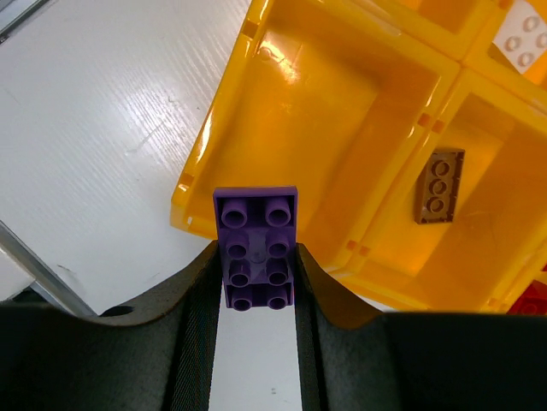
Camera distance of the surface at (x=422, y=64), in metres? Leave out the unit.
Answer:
0.183
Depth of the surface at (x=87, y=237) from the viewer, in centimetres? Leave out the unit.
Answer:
28.6
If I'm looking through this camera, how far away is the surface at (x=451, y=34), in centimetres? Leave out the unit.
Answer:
17.7
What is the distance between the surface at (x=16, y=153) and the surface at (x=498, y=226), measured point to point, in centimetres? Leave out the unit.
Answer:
37.7
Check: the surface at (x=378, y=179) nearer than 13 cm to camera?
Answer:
Nope
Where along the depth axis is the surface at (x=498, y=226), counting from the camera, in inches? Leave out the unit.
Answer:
9.9
